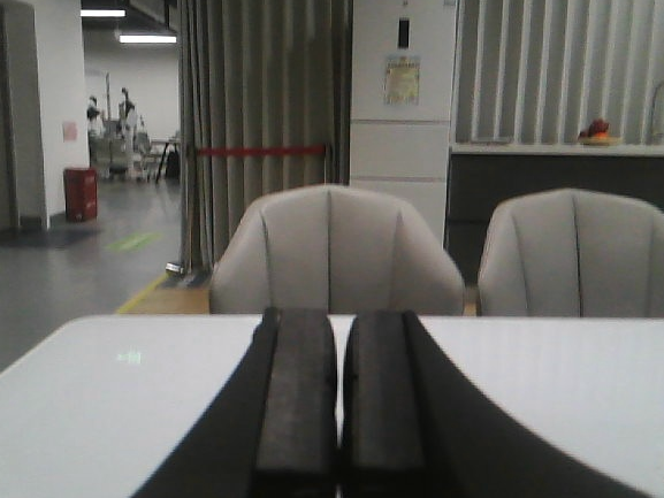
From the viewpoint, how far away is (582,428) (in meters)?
0.569

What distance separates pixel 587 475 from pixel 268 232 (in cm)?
107.2

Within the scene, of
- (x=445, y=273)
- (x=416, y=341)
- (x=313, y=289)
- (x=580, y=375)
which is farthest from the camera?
(x=313, y=289)

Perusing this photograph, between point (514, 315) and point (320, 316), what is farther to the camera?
point (514, 315)

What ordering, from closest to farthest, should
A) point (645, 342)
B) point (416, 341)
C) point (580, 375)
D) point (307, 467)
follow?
point (307, 467) < point (416, 341) < point (580, 375) < point (645, 342)

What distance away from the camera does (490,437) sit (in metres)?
0.075

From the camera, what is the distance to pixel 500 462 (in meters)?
0.070

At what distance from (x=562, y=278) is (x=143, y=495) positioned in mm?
1222

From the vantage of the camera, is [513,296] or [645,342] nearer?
[645,342]

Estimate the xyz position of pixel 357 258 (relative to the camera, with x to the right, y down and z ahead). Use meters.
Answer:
(0.052, 0.019, 1.161)

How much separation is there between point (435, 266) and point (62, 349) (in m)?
0.654

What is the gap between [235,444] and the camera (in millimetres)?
75

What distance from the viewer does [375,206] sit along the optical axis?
1.175m

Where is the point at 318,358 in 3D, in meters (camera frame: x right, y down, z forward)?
(-0.002, 0.019, 0.098)

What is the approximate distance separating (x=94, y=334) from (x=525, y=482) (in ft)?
2.701

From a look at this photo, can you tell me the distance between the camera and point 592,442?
1.783 ft

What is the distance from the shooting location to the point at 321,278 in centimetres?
116.9

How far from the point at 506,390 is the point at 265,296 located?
1.850 feet

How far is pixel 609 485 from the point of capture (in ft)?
0.216

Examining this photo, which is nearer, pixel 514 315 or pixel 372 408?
pixel 372 408

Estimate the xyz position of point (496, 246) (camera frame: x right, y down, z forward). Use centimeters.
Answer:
(33.2, -0.5, 113.6)

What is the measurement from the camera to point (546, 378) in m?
0.678
